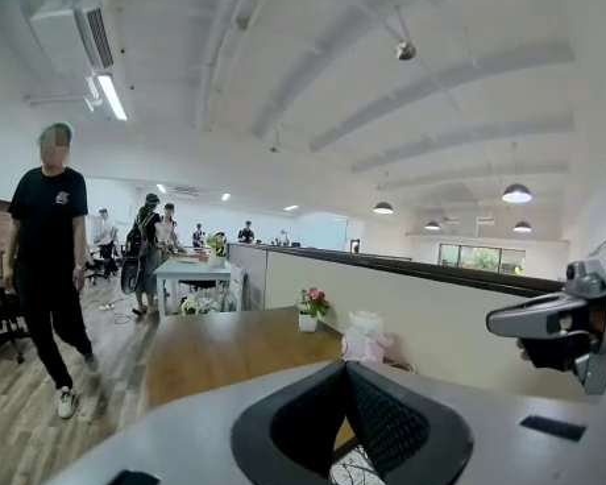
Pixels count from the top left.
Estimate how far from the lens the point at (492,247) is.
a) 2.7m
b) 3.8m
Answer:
b
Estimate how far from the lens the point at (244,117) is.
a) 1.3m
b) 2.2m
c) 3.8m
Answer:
c
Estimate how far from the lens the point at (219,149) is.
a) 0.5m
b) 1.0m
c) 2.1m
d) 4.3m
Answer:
d
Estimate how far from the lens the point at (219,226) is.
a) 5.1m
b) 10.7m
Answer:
a
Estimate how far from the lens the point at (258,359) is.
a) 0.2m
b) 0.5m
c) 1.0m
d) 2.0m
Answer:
b
